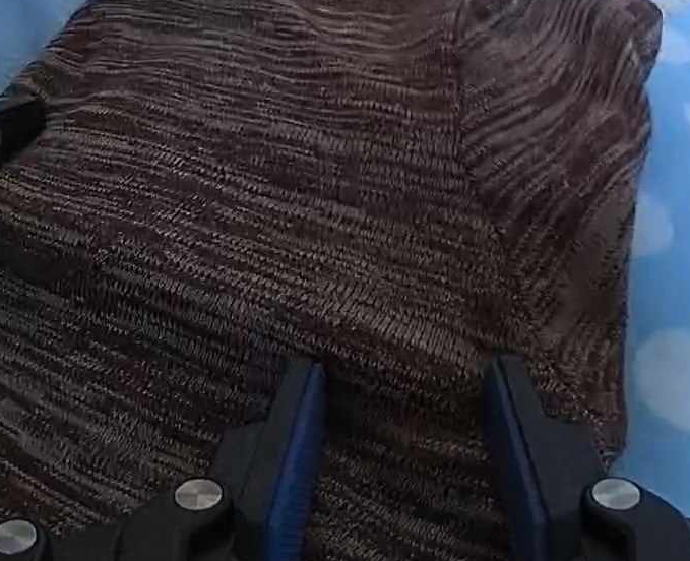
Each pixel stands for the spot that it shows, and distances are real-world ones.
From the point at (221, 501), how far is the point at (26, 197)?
roughly 0.104 m
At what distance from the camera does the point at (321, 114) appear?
roughly 0.159 m
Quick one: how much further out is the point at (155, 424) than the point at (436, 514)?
roughly 0.021 m
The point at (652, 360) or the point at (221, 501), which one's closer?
the point at (221, 501)
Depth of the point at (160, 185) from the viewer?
roughly 0.146 m
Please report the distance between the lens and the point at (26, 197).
roughly 0.143 m
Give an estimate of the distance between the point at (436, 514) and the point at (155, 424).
roughly 0.059 m
